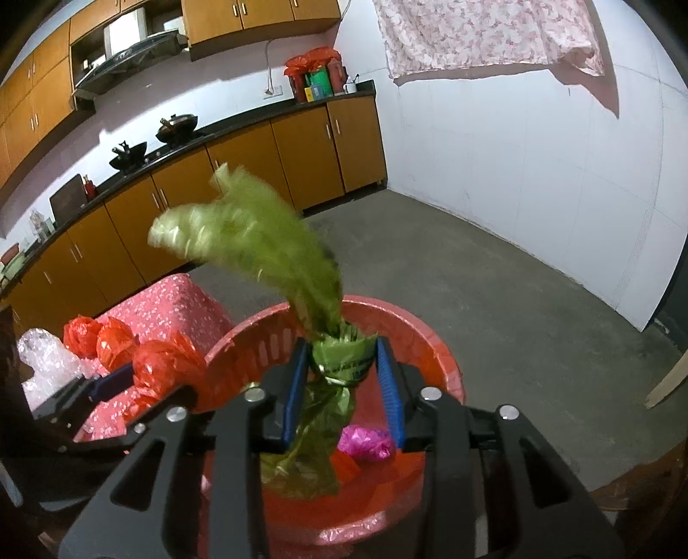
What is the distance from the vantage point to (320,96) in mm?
1522

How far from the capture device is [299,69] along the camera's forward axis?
1486mm

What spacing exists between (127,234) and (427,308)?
172.4cm

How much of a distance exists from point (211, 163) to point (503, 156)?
5.047 ft

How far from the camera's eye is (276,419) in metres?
0.07

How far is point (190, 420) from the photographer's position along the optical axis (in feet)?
0.20

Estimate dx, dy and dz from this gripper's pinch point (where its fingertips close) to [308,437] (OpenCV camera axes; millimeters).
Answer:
(-15, 27, -36)

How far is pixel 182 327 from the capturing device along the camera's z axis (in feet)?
1.16

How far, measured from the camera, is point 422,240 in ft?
4.22

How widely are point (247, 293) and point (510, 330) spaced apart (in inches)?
44.97

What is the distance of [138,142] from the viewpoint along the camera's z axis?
1.34m

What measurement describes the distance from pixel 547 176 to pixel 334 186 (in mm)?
1341

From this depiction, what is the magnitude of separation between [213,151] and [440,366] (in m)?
1.59

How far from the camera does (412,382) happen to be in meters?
0.09

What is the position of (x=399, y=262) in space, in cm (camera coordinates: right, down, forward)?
(25.8, -8.4, 118.9)

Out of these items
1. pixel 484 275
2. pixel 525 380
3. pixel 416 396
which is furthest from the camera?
pixel 484 275

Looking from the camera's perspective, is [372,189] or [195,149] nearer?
[195,149]

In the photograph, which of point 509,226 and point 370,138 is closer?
point 509,226

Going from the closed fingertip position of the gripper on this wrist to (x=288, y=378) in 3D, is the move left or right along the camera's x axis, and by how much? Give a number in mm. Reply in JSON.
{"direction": "left", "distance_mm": 20}

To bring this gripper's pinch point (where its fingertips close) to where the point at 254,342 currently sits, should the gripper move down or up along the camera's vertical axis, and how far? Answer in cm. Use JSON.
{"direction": "down", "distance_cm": 4.1}

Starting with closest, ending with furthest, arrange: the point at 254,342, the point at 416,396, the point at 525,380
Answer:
1. the point at 416,396
2. the point at 254,342
3. the point at 525,380

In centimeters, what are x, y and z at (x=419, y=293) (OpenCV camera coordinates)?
(30.1, 5.0, 100.7)

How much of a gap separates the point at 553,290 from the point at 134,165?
2.42 meters

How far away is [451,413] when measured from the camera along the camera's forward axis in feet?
0.21

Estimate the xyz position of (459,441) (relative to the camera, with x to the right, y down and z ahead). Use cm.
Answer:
(3.0, 4.1, 5.3)

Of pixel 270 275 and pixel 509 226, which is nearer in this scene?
pixel 270 275

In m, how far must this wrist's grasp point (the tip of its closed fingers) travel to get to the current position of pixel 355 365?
0.02
